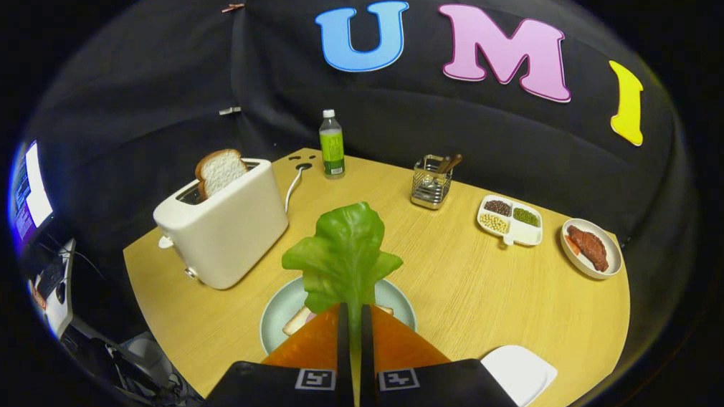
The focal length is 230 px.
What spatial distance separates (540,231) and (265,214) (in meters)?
0.546

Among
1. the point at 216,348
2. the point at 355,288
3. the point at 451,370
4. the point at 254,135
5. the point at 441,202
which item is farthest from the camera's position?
the point at 254,135

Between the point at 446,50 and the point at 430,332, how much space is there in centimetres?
71.2

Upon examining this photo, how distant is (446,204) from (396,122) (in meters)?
0.334

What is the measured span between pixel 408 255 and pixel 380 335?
0.301 meters

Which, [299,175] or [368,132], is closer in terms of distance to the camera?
[299,175]

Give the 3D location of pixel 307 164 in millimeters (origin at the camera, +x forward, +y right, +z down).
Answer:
(745, -176, -148)

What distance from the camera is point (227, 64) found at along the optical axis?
2.425 feet

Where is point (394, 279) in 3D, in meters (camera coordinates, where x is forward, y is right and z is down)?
(0.346, 0.051, 0.136)

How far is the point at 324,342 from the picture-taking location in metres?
0.092

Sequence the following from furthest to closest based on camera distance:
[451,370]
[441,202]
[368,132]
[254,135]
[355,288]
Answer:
[254,135]
[368,132]
[441,202]
[355,288]
[451,370]

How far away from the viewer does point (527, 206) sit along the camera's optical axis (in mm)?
471

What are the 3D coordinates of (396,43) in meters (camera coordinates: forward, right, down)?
(0.514, 0.100, -0.527)

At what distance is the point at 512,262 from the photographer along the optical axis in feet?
1.158

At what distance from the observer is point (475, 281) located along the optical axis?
32.8 cm

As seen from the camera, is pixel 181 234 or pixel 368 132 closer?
pixel 181 234

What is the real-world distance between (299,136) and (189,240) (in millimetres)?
757

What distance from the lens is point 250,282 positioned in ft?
1.091

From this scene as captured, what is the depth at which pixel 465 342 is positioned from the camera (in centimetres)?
23.6

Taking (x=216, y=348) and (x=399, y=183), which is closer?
(x=216, y=348)

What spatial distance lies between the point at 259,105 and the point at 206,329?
96.2 cm

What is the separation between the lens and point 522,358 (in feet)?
0.607

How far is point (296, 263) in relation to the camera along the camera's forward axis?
17.3cm
